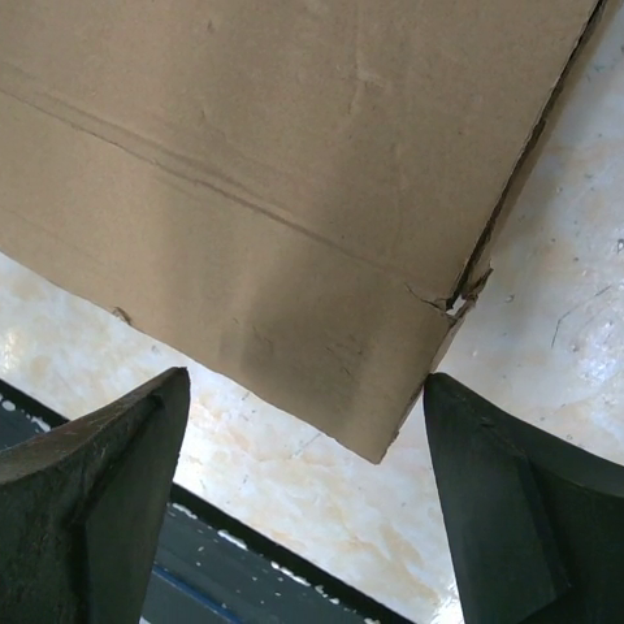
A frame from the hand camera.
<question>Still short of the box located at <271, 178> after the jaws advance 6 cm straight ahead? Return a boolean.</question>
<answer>False</answer>
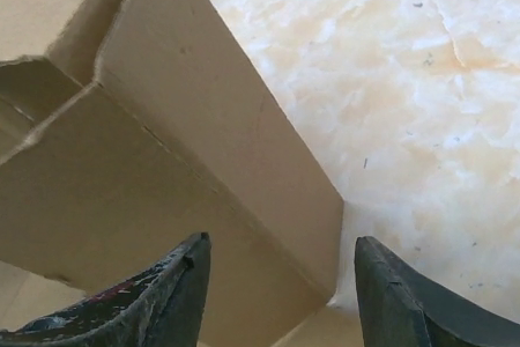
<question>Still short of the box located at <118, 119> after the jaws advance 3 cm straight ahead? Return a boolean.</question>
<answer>False</answer>
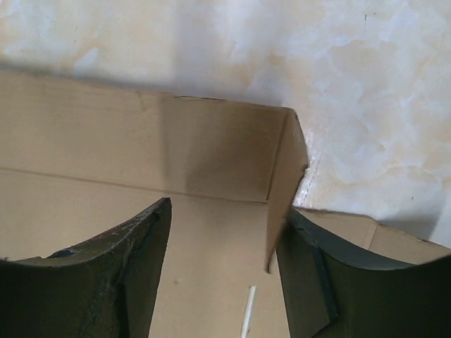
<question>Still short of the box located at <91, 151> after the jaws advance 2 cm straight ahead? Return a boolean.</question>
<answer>True</answer>
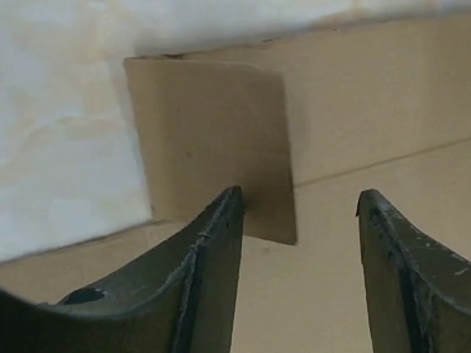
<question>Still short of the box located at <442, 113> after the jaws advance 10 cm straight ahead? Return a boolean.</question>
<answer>False</answer>
